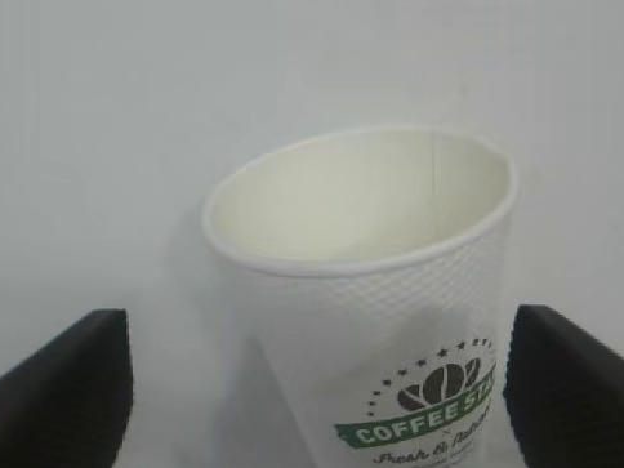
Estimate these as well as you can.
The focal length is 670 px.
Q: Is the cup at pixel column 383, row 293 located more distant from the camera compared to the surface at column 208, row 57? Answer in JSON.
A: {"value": false}
